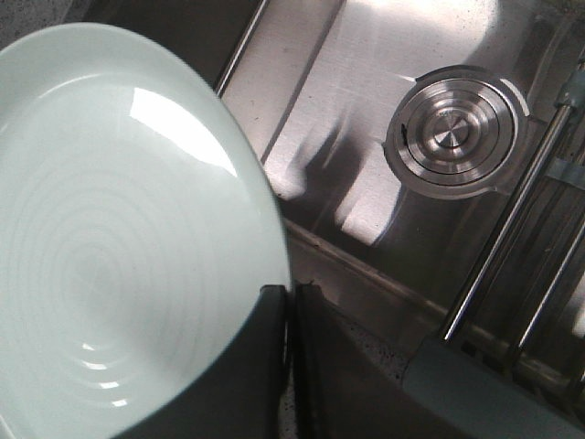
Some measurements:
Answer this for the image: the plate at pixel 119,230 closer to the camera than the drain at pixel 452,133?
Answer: Yep.
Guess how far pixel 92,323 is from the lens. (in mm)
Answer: 178 millimetres.
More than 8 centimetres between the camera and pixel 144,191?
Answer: Yep.
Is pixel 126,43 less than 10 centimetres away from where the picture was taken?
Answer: Nope.
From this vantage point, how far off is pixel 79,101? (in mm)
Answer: 186 millimetres.
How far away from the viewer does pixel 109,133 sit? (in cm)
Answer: 18.0 centimetres.
